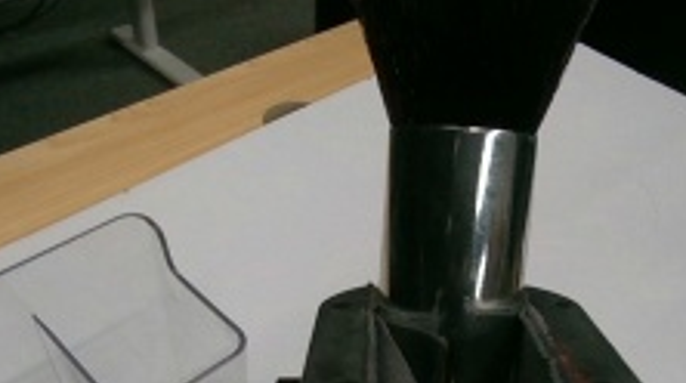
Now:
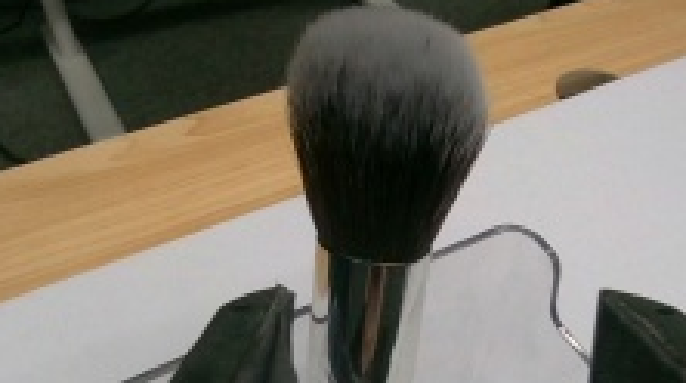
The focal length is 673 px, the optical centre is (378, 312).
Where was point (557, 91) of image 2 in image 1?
[263, 120]
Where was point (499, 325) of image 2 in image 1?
[148, 284]
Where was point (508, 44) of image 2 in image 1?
[223, 88]
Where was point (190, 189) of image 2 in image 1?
out of view
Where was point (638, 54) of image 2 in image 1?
[330, 84]
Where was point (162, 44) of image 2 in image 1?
out of view
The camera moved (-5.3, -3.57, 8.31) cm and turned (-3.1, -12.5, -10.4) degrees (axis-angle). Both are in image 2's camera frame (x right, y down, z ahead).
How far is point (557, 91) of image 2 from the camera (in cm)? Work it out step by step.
Same point in image 1: (263, 120)
Lens distortion: small
Without the rotation = (263, 120) rotated by (3.1, 12.5, 10.4) degrees = (450, 77)
Shift in x = 450 - 557 = -107 px
Pixels from centre = 450 - 378 = 72 px
Depth = (focal length * move right - pixels from centre * move ahead) / shift = (673 * (-5.3) - 72 * 8.31) / (-107) = (-3566.9 - 598.32) / (-107) = -4165.22 / (-107) = 38.9 cm
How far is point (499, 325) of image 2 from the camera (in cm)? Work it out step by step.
Same point in image 1: (148, 284)
Lens distortion: small
Without the rotation = (148, 284) rotated by (3.1, 12.5, 10.4) degrees = (313, 223)
Shift in x = 313 - 499 = -186 px
Pixels from centre = 313 - 378 = -65 px
Depth = (focal length * move right - pixels from centre * move ahead) / shift = (673 * (-5.3) - (-65) * 8.31) / (-186) = (-3566.9 - (-540.15)) / (-186) = -3026.75 / (-186) = 16.3 cm
